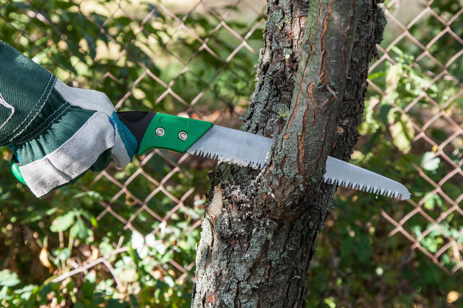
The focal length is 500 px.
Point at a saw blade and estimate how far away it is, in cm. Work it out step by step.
Position in the image: (258, 153)
Opposite edges: (197, 140), (409, 193)
Span in pixels = √((409 − 197)² + (193 − 140)²) = 219 px
True span ≈ 19.8 cm
Distance = focal length × true span ÷ span in pixels = 500 × 19.8 ÷ 219 = 45.2 cm
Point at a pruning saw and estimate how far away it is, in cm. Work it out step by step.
Position in the image: (236, 149)
Opposite edges: (11, 160), (405, 188)
Span in pixels = √((405 − 11)² + (188 − 160)²) = 395 px
True span ≈ 35.6 cm
Distance = focal length × true span ÷ span in pixels = 500 × 35.6 ÷ 395 = 45.1 cm
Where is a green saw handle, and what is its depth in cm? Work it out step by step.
Position in the image: (153, 133)
Opposite edges: (10, 162), (212, 123)
Span in pixels = √((212 − 10)² + (162 − 123)²) = 206 px
True span ≈ 18.4 cm
Distance = focal length × true span ÷ span in pixels = 500 × 18.4 ÷ 206 = 44.7 cm
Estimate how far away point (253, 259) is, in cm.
42.6
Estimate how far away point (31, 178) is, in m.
0.41
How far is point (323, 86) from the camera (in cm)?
35.1
